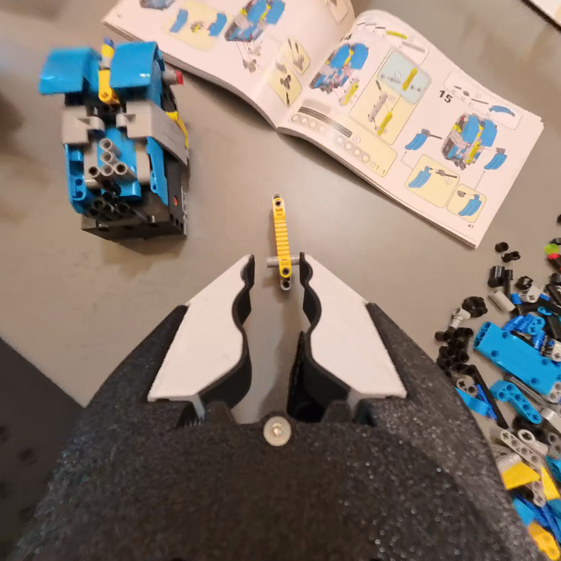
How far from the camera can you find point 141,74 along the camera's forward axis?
138 millimetres

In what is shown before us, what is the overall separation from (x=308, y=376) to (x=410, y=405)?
0.093 ft

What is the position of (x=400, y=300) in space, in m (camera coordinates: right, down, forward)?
(0.092, 0.015, 0.180)

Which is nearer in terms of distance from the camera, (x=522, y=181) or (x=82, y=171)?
(x=82, y=171)

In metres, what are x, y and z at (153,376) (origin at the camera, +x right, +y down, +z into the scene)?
(-0.036, 0.027, 0.067)

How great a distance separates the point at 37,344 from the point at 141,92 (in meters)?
0.19

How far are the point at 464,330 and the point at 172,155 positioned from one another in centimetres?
24.3

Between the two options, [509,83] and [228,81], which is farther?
[509,83]

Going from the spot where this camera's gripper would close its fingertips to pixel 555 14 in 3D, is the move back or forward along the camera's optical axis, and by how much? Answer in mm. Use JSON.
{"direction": "forward", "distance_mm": 56}

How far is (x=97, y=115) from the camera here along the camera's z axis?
0.471 feet

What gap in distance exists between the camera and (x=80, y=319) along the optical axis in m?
0.17

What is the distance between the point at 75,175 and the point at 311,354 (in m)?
0.18

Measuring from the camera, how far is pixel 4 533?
0.453ft

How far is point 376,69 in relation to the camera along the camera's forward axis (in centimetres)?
18.8

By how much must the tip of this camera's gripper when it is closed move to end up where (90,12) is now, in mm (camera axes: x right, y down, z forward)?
(-167, -221, 55)

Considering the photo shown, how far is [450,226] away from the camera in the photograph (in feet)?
0.60

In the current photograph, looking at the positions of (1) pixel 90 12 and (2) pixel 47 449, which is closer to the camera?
(2) pixel 47 449

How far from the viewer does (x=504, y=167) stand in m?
0.19

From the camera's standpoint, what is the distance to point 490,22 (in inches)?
8.31

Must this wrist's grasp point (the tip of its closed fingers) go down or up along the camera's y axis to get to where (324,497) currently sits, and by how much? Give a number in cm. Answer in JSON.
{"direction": "down", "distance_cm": 5.4}

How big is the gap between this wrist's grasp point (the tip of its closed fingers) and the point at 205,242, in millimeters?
67

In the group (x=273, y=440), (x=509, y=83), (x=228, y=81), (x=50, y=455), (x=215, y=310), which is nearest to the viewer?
(x=273, y=440)

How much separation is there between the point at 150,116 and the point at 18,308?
0.556 ft

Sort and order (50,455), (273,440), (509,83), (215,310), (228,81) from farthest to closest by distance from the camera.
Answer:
(509,83) → (228,81) → (50,455) → (215,310) → (273,440)

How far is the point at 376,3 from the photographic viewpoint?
21.3cm

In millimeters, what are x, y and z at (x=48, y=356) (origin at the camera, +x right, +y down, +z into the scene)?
(-168, 55, 171)

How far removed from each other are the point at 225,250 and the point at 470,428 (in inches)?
6.53
